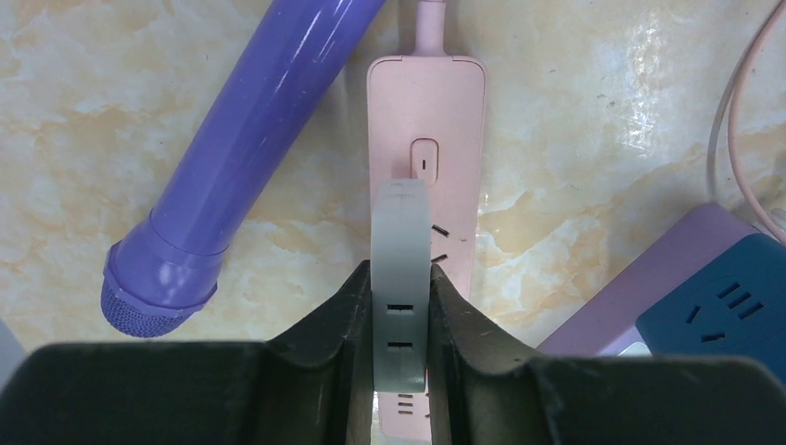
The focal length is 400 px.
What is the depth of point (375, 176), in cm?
15.8
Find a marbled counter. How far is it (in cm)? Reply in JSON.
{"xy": [602, 111], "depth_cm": 16.6}
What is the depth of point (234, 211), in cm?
16.9
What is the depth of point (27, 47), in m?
0.18
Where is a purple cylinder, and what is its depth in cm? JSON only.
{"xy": [241, 158], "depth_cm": 15.5}
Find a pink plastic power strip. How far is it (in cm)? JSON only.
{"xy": [436, 111], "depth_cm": 14.5}
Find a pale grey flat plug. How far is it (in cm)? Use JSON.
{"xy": [400, 270], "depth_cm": 11.4}
